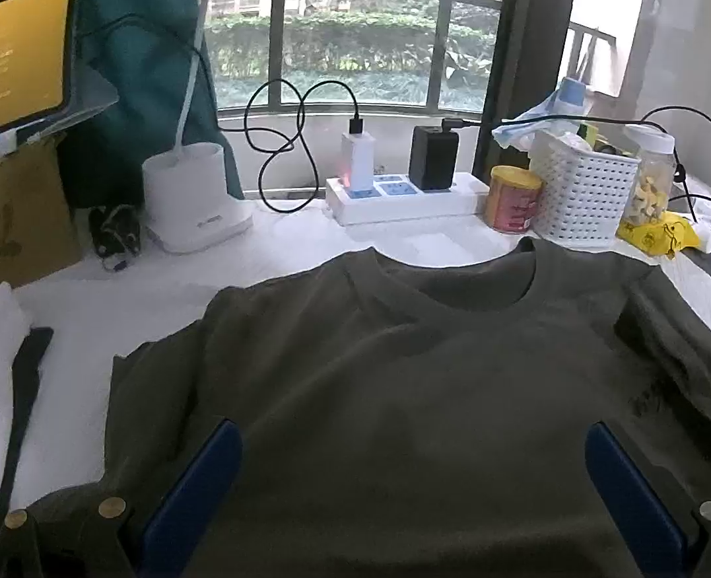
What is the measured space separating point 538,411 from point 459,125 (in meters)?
0.291

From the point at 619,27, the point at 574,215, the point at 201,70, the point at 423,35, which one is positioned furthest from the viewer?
the point at 619,27

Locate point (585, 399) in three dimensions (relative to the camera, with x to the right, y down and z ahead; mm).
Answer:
(140, 68, 215)

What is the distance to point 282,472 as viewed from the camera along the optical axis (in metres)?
0.173

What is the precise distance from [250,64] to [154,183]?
0.177 metres

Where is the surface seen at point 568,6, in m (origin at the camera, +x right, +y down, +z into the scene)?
(0.236, -0.344, 0.348)

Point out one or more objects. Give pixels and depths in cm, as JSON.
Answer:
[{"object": "olive T-shirt", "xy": [406, 398], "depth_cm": 21.9}]

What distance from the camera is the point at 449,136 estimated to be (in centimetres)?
37.8

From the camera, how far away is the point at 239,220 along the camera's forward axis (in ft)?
1.216

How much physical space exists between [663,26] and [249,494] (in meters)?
2.202

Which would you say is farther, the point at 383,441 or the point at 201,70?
the point at 201,70

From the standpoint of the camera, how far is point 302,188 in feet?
1.439

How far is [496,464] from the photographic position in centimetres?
18.4

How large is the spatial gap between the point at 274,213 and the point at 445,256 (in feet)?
0.585

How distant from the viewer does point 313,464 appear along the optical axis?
0.180 meters

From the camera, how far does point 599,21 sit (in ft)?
4.393

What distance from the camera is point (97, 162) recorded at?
0.360 meters

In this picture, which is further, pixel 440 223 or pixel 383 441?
pixel 440 223
